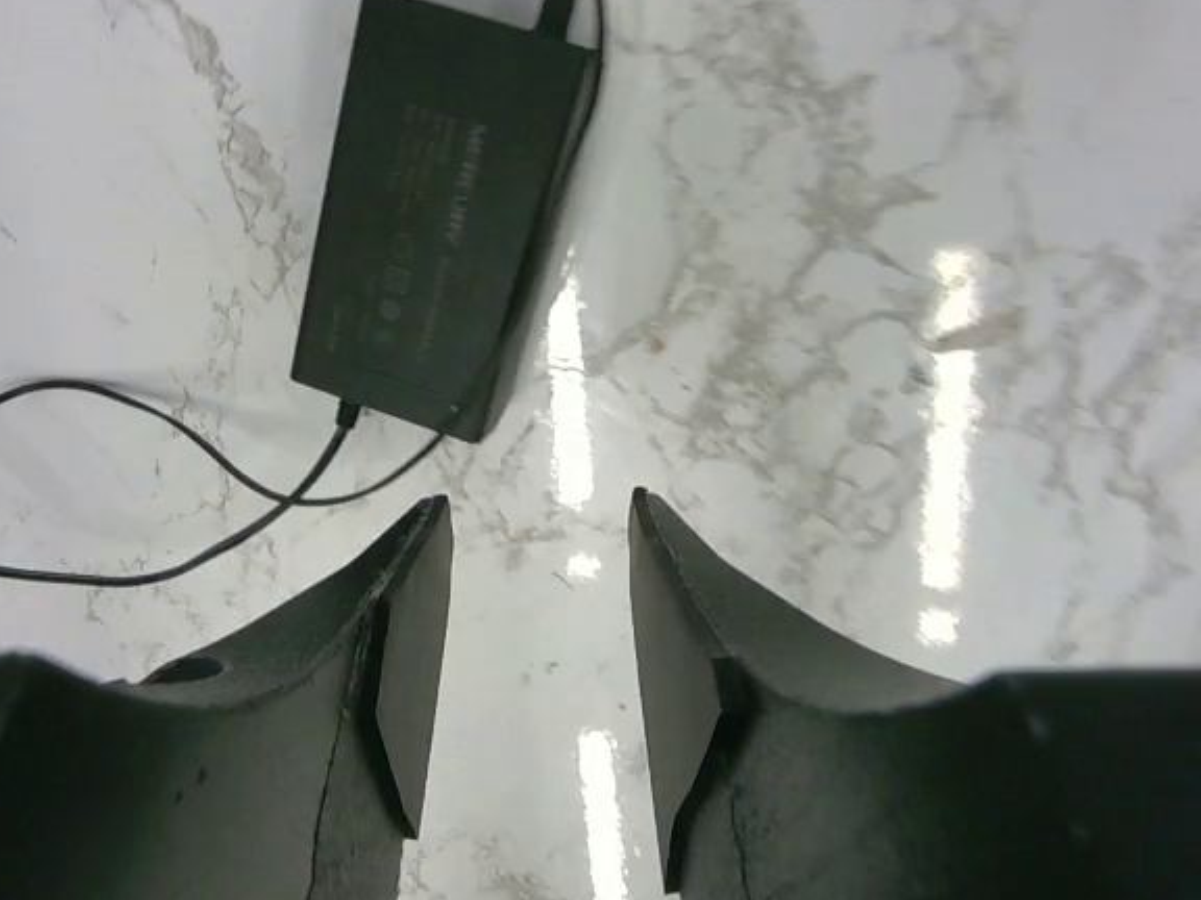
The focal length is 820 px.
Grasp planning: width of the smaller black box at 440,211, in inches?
2 inches.
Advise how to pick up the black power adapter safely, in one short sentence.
Grip it by the sides of its rigid body rather than pulling on its cables.
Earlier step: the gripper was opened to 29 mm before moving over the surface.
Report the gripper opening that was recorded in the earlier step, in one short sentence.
The gripper was opened to 29 mm.
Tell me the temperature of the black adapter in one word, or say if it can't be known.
Unknown
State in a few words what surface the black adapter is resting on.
On a white marbled surface.
